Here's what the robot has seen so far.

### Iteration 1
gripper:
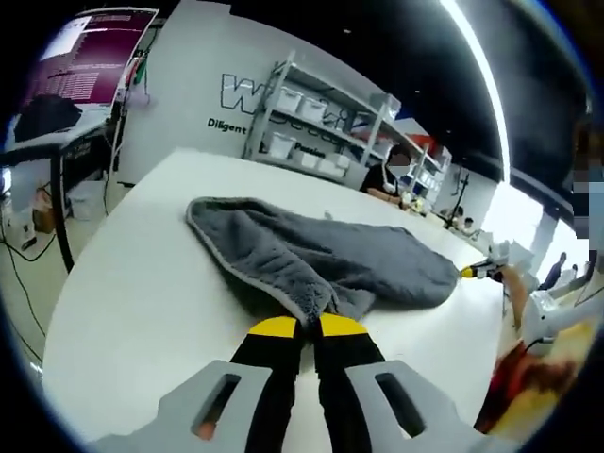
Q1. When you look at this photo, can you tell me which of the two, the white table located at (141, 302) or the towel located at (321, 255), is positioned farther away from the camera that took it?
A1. the towel


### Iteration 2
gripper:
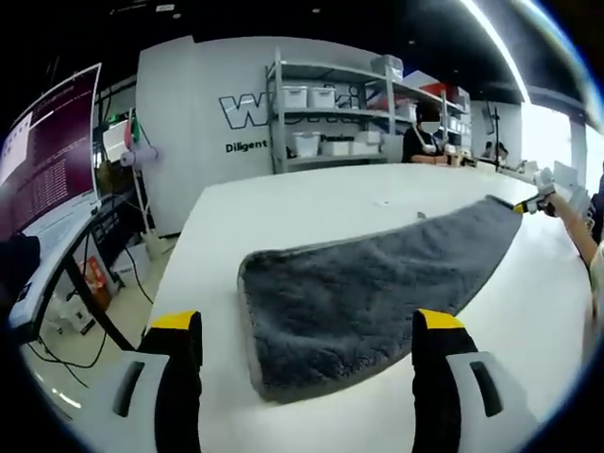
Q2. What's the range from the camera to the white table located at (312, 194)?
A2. 573mm

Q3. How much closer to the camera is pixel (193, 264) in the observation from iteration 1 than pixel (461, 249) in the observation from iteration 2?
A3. 36mm


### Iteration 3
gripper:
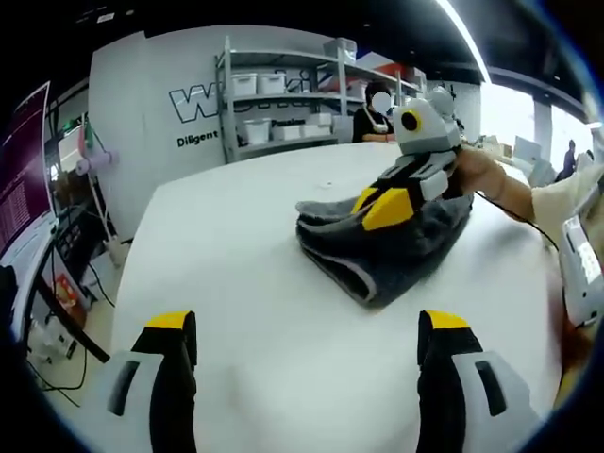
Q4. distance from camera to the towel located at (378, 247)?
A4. 199mm

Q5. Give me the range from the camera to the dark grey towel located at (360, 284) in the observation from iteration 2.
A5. 191mm

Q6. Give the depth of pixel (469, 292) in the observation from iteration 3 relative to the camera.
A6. 163mm

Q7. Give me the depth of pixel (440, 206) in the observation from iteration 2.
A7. 436mm

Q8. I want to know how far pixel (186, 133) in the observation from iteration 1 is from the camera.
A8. 1945mm

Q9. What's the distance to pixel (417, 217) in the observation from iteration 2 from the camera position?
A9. 378mm

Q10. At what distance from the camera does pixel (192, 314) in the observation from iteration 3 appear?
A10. 97mm

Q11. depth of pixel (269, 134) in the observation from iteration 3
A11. 2435mm

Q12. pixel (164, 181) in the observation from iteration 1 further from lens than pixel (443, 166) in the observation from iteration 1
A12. nope

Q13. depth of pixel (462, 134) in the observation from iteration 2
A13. 2904mm

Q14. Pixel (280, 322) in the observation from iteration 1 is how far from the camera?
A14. 103mm

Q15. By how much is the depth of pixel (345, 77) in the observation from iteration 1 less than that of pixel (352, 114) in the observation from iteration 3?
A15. 455mm

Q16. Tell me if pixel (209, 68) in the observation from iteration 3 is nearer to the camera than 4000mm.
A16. yep

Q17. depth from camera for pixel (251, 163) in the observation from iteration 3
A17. 818mm

